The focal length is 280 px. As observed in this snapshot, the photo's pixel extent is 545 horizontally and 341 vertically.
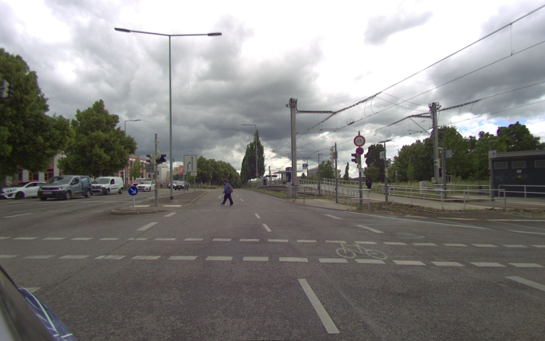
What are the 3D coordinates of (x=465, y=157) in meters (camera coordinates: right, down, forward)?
(23.18, -1.35, 33.27)

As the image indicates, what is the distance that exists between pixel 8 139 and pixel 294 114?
2510cm

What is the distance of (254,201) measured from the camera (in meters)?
20.9

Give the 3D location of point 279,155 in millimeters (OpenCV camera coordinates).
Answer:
(2034, -2635, 52510)

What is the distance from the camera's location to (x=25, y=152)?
2535 cm

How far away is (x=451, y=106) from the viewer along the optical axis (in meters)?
20.6

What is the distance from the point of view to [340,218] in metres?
11.3

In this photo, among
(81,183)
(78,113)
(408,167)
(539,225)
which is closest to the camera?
(539,225)

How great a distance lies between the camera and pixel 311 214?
12.5 meters

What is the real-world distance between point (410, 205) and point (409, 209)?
5.33 ft

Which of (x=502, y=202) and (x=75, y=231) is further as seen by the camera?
(x=502, y=202)

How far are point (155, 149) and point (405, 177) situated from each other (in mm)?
46721

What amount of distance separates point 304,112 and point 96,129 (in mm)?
30705

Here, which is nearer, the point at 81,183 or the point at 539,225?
the point at 539,225

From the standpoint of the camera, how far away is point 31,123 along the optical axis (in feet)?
83.4

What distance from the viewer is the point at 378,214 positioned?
12685 mm

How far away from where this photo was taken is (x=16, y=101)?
2412 cm

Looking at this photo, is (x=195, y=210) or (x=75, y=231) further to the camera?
(x=195, y=210)

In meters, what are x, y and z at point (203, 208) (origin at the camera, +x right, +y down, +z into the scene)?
(-3.50, 2.02, 15.19)

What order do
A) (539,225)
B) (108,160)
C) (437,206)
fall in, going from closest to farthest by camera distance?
1. (539,225)
2. (437,206)
3. (108,160)

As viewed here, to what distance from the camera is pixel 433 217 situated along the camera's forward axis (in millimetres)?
11525

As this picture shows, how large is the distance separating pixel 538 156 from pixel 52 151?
42125mm

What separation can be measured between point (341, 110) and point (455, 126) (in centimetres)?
2126
